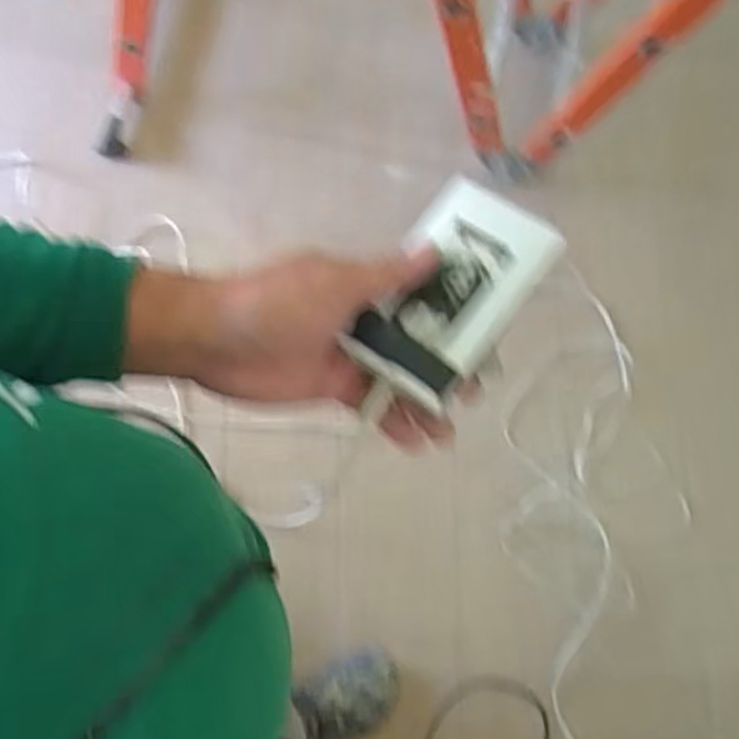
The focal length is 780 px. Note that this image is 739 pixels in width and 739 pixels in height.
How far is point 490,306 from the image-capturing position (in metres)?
0.413

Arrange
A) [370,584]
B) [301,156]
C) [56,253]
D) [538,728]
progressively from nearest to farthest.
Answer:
[56,253]
[538,728]
[370,584]
[301,156]

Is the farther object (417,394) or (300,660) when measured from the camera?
(300,660)

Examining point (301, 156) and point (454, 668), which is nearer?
point (454, 668)

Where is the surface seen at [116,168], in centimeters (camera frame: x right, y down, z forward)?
(-49.8, -39.6, 154.7)

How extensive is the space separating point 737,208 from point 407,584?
860 mm

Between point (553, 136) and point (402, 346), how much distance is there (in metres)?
0.979

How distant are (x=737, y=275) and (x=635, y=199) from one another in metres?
0.224

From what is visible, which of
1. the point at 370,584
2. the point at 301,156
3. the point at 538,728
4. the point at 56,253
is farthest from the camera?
the point at 301,156

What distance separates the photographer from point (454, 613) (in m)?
1.292

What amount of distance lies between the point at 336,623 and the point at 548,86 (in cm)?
102.2

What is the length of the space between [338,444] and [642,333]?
0.589m

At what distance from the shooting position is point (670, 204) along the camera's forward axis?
141.6 cm

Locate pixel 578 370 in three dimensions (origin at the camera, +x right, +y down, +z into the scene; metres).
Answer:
(0.354, 0.002, 1.332)

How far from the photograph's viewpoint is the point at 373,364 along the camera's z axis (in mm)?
420

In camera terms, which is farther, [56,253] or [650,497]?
[650,497]

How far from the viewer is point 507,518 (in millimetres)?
1296

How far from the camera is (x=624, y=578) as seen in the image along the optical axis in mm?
1271

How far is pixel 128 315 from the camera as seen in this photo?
388mm

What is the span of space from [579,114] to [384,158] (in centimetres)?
40.9

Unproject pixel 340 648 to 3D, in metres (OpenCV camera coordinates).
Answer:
(-0.048, 0.467, 1.303)

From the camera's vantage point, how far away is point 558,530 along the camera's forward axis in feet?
4.182

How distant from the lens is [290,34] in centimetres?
162.2
